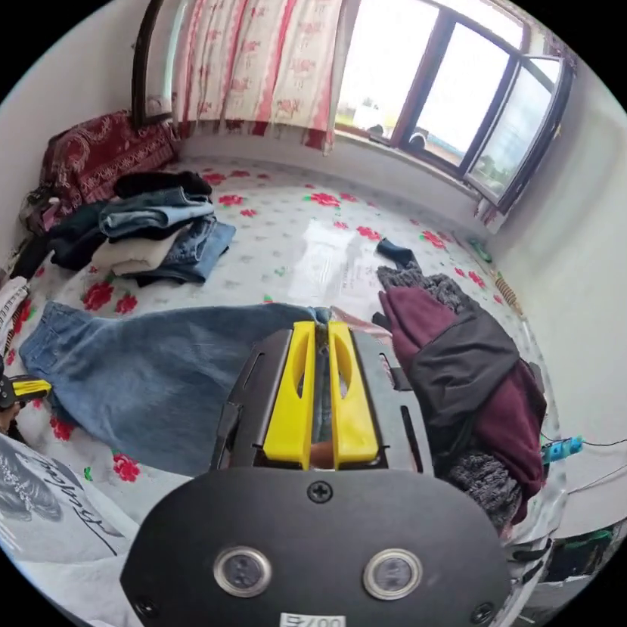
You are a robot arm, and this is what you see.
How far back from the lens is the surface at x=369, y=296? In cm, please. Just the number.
83.6

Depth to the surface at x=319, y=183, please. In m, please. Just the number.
1.494

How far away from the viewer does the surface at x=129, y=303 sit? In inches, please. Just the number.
23.0

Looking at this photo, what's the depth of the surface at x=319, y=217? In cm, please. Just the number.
115.6

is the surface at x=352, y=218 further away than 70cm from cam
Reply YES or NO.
YES

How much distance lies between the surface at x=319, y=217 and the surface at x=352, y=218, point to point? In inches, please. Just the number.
8.8

